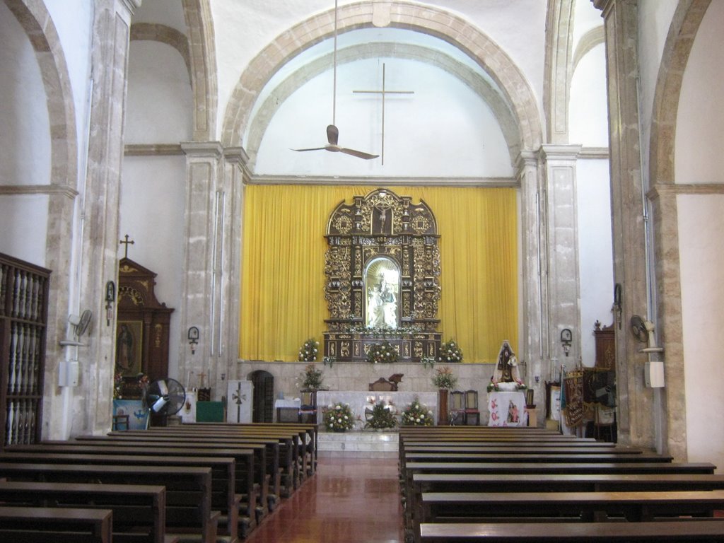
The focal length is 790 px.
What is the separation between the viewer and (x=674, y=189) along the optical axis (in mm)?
8836

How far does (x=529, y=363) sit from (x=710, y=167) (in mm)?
8605

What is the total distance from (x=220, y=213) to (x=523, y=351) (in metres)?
7.59

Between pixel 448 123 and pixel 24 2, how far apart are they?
42.9 ft

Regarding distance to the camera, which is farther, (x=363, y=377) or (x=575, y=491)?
(x=363, y=377)

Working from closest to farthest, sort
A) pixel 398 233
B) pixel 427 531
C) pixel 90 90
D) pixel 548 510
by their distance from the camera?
pixel 427 531
pixel 548 510
pixel 90 90
pixel 398 233

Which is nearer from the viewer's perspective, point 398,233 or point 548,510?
point 548,510

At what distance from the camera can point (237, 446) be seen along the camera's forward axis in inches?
289

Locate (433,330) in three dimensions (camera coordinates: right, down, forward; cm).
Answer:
(172, 143, 1908)

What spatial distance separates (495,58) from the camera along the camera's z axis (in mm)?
17469

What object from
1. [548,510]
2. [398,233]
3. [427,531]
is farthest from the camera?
[398,233]

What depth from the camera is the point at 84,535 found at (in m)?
3.73

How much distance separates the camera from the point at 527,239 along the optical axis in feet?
56.3

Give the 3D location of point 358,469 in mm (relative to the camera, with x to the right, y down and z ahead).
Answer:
(-47, 2918, 11594)

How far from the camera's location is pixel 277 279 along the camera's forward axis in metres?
19.4

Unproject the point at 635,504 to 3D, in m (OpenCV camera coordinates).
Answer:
(1.50, 1.28, 4.32)

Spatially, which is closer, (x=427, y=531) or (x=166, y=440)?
(x=427, y=531)

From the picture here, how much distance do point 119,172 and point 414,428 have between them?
5341 mm

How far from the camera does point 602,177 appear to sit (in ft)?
55.4

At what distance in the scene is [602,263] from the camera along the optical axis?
1689 cm

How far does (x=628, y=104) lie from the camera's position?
9.42 metres

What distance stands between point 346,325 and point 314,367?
53.5 inches

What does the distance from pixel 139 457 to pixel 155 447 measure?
1.11 meters
